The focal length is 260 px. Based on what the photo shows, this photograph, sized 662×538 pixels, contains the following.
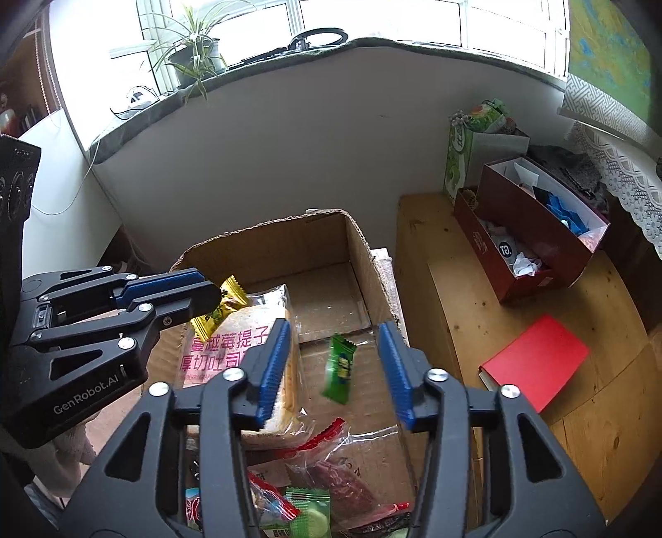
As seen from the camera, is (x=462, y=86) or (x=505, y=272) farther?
(x=462, y=86)

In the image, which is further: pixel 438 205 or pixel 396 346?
pixel 438 205

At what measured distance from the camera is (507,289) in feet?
1.36

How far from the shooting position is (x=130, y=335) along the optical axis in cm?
8.0

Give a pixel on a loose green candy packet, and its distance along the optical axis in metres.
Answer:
(339, 368), 0.170 metres

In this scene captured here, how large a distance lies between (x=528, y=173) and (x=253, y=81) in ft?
2.19

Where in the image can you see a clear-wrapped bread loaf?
[240,344]

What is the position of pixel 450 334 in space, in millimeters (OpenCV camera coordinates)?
(226, 139, 436)

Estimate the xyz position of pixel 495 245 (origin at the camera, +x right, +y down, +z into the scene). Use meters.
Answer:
(0.333, -0.033, 0.445)

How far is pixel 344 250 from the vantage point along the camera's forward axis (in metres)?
0.24

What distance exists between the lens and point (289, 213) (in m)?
0.74

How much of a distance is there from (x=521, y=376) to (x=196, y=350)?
0.46m

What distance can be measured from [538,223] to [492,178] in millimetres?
139

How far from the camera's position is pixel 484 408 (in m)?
0.06

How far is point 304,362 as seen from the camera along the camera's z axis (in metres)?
0.19

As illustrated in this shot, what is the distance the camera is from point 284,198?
70.1cm

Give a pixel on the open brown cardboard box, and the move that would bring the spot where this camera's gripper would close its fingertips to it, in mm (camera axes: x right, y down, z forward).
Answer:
(290,248), offset (-39, -48, 102)

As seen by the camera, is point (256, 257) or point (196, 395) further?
point (256, 257)

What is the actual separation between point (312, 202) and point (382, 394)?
62.6 centimetres

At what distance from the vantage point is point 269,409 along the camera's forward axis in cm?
7.4
